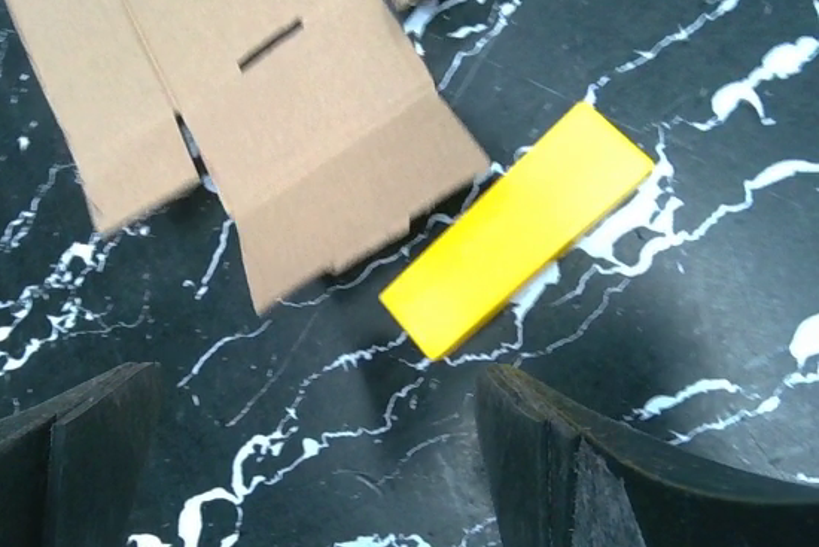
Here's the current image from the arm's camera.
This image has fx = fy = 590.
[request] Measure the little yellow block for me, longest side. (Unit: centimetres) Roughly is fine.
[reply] 9
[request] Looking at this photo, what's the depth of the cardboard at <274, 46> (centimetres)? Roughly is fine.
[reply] 23
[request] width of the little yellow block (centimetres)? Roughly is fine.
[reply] 3
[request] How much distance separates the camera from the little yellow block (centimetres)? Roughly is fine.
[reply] 17
